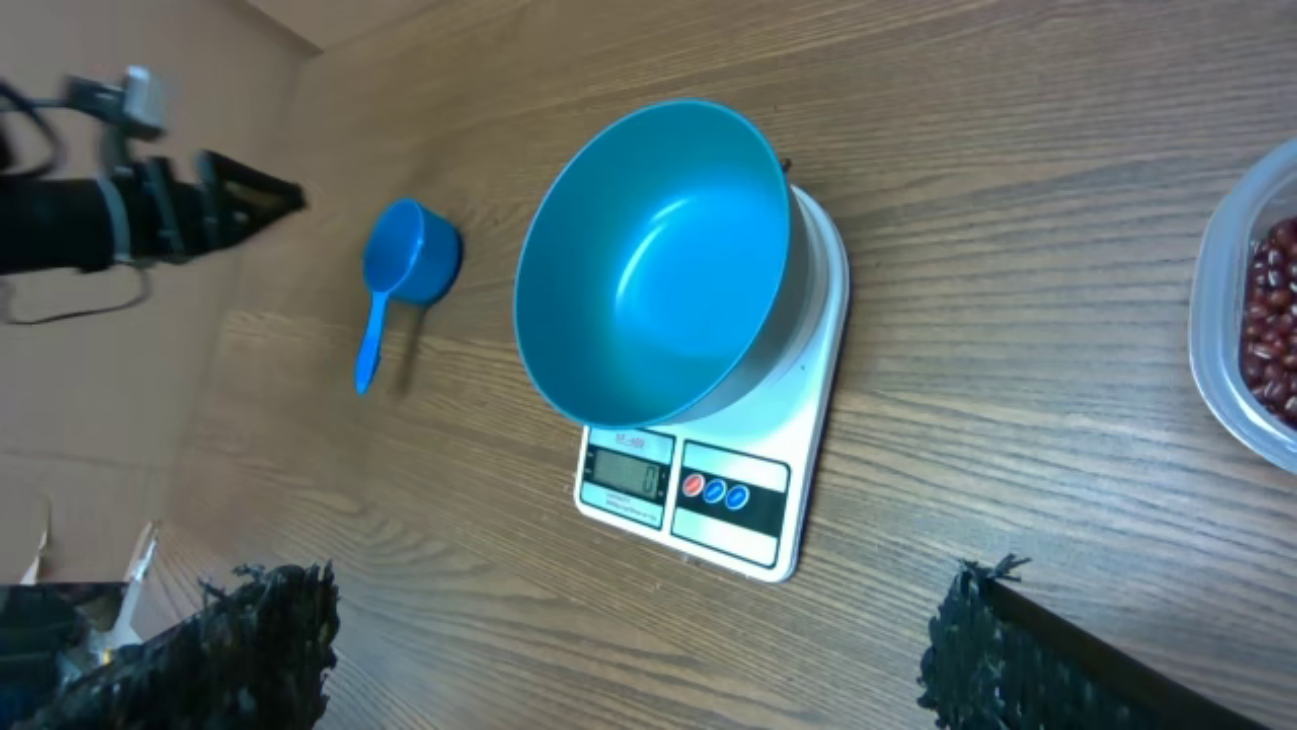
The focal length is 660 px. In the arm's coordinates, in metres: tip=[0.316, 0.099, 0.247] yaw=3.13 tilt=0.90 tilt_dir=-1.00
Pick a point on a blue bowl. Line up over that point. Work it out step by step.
Blue bowl: at (655, 252)
Where the gripper would land: (964, 574)
Error right in the image: about -0.142 m
Error up in the image: about 0.181 m
Image right, in the arm's axes = (cos(yaw), sin(yaw)) = (cos(3.13), sin(3.13)) = (-1.000, 0.012)
Image up, in the arm's axes = (-sin(yaw), cos(yaw)) = (-0.012, -1.000)
Move = error right * image right + error up * image up = -0.142 * (-1.000, 0.012) + 0.181 * (-0.012, -1.000) = (0.140, -0.183) m
New position = tip + move = (0.316, 0.099) + (0.140, -0.183) = (0.456, -0.084) m
Length of the move = sqrt(0.140^2 + (-0.183)^2) = 0.230 m
Lined up already (within 0.02 m)? 0.230 >= 0.02, so no
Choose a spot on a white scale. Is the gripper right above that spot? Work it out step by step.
White scale: at (696, 483)
Where the gripper would land: (964, 574)
Error right in the image: about -0.131 m
Error up in the image: about 0.046 m
Image right, in the arm's axes = (cos(yaw), sin(yaw)) = (cos(3.13), sin(3.13)) = (-1.000, 0.012)
Image up, in the arm's axes = (-sin(yaw), cos(yaw)) = (-0.012, -1.000)
Move = error right * image right + error up * image up = -0.131 * (-1.000, 0.012) + 0.046 * (-0.012, -1.000) = (0.130, -0.048) m
New position = tip + move = (0.316, 0.099) + (0.130, -0.048) = (0.446, 0.051) m
Length of the move = sqrt(0.130^2 + (-0.048)^2) = 0.139 m
Lined up (within 0.02 m)? 0.139 >= 0.02, so no
